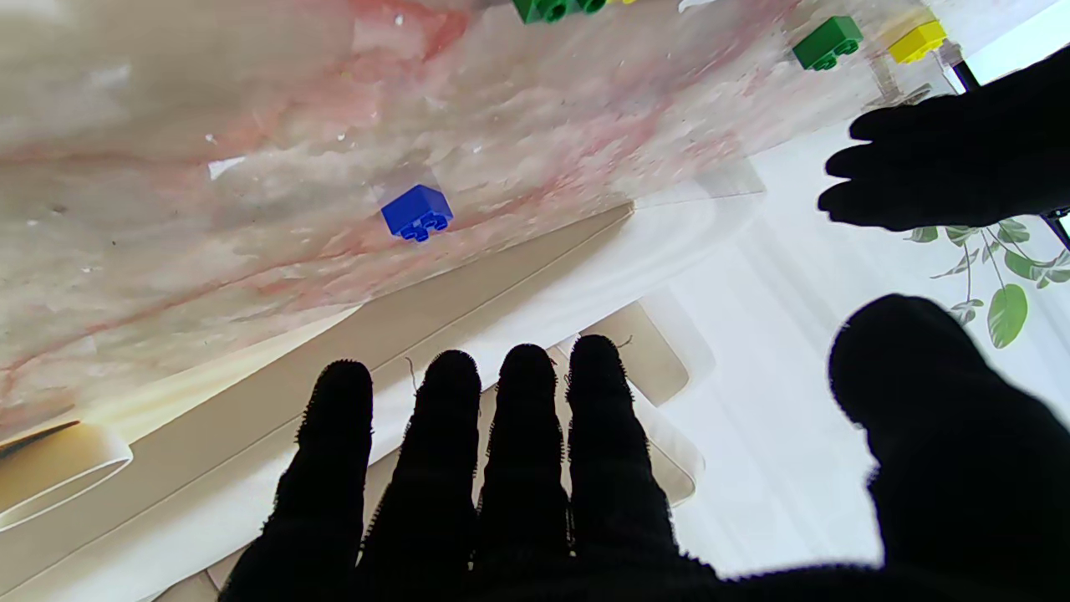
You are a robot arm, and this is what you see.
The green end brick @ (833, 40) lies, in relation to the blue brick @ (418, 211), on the right side of it in the image.
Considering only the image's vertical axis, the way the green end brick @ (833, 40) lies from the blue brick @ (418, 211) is up.
